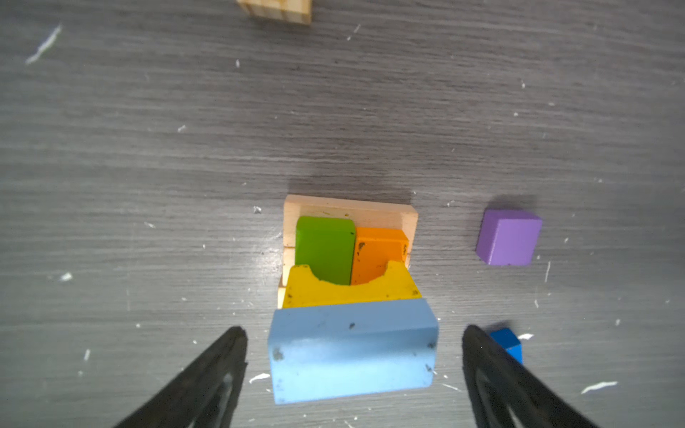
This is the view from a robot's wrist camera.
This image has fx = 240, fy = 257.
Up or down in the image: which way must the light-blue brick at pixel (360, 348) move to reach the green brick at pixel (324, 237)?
up
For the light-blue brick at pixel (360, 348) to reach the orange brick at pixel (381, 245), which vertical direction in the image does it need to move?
up
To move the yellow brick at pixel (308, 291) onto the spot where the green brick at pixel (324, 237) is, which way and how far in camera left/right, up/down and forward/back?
0.2 inches to the right, 0.8 inches up and 0.6 inches forward
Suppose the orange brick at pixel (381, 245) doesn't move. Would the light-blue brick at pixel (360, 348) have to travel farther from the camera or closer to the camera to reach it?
farther
